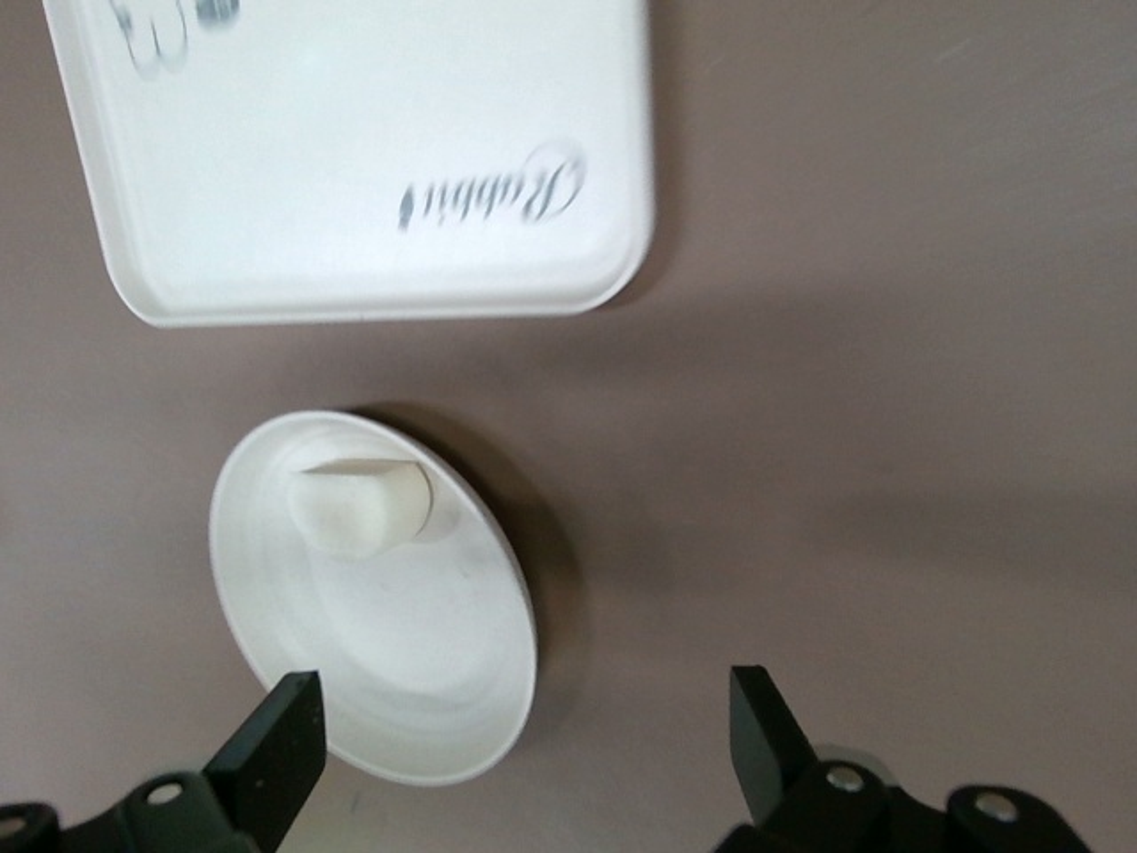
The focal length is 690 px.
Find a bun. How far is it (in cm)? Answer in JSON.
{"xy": [361, 505], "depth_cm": 29.6}
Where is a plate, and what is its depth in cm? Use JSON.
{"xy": [400, 685], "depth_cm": 37.1}
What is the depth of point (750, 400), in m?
0.26
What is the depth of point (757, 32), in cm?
22.3
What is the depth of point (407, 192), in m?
0.29
